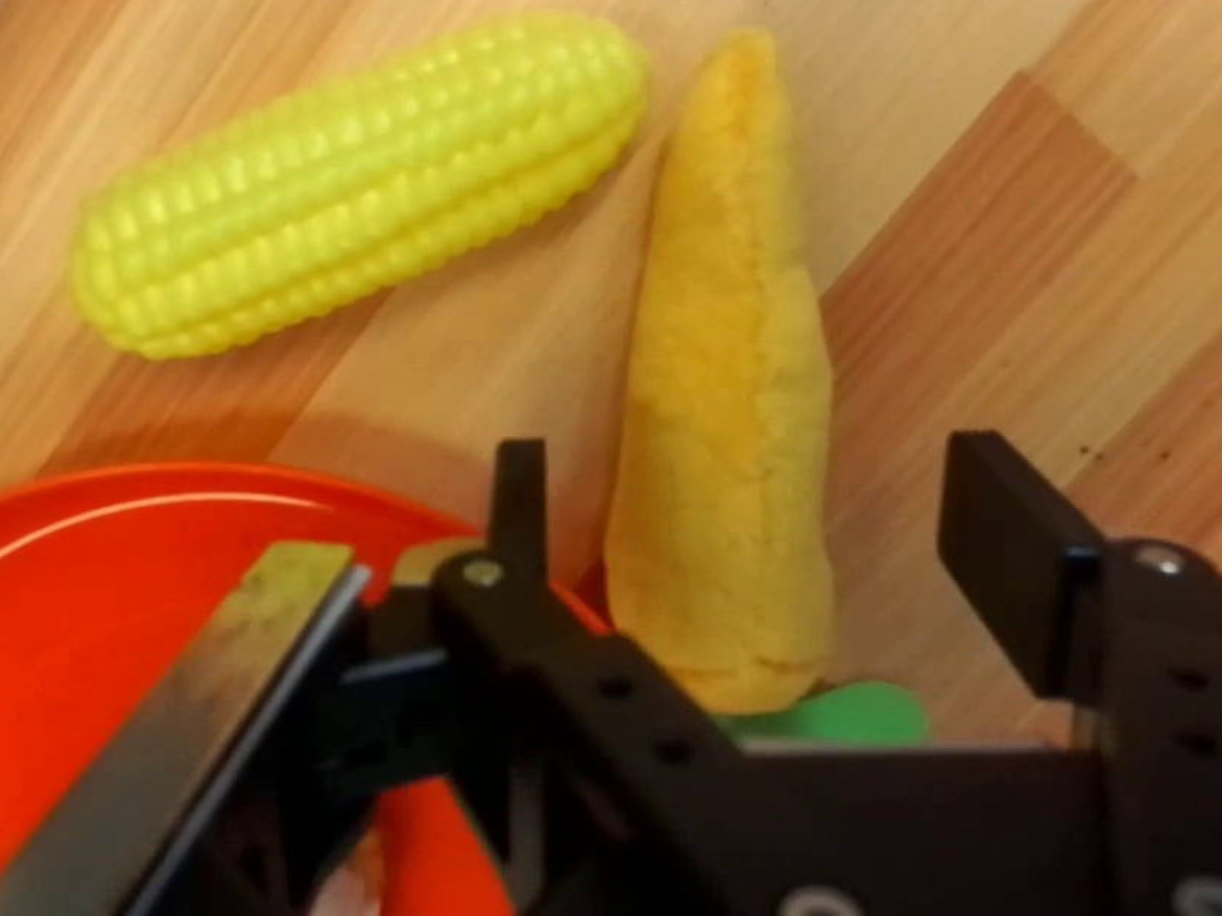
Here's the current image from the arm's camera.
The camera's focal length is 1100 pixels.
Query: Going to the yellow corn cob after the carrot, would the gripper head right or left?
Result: left
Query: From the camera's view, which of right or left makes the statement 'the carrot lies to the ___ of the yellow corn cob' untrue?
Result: left
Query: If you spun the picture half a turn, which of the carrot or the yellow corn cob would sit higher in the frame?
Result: the carrot
